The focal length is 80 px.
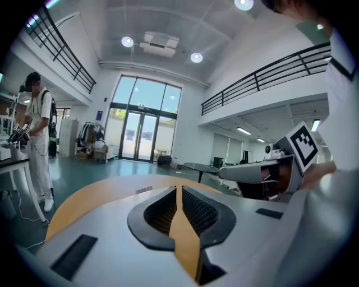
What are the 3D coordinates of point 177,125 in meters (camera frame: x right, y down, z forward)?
(-0.005, -0.957, 3.838)

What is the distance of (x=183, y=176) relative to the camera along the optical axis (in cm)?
288.3

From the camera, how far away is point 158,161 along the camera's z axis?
11.309 feet

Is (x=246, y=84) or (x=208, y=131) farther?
(x=208, y=131)

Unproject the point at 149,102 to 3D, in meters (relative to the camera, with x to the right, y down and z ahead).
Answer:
(-1.310, -2.019, 3.608)

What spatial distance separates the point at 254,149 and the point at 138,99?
7.68 metres

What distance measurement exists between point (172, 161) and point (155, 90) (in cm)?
347.2

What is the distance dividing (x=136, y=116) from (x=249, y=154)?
7221 mm

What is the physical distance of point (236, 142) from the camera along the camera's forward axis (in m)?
5.09

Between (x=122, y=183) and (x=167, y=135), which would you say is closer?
(x=122, y=183)

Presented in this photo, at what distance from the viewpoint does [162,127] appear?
3894 millimetres

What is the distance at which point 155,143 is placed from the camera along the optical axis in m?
3.83

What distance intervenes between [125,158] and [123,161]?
1.180 feet

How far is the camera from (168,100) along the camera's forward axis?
3.85 m

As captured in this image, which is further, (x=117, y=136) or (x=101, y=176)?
(x=117, y=136)

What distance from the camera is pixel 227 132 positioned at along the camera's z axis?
4.80 m

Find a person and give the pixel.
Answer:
[39, 129]

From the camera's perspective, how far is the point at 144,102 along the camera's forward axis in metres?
3.54
